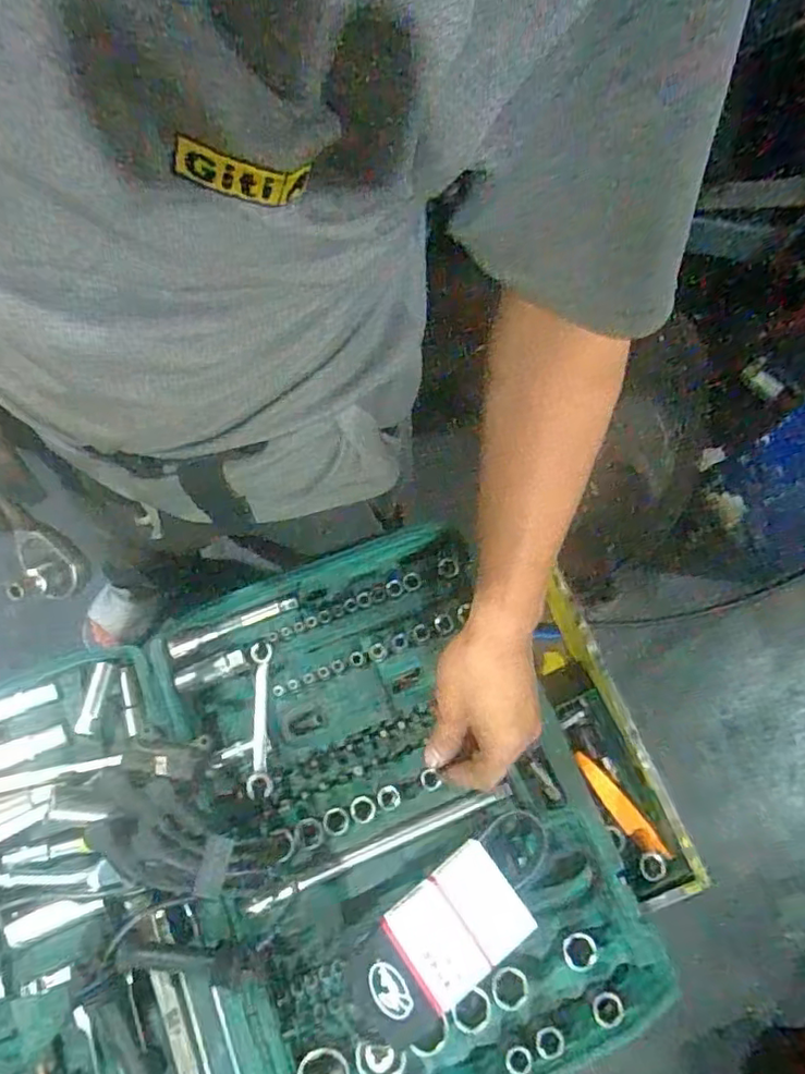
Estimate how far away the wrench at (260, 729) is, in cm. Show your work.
Edges: (260, 643), (259, 797)
Actual size across the line of sight ≈ 13.9 cm
Size in pixels = √((260 − 259)² + (797 − 643)²) = 154 px
Focal length ≈ 640 px
Depth = focal length × actual size / size in pixels = 640 × 13.9 / 154 = 57.8 cm
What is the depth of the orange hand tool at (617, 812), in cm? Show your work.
Edges: (575, 751), (666, 859)
Actual size across the line of sight ≈ 14.0 cm
Size in pixels = √((666 − 575)² + (859 − 751)²) = 141 px
Depth = focal length × actual size / size in pixels = 640 × 14.0 / 141 = 63.5 cm
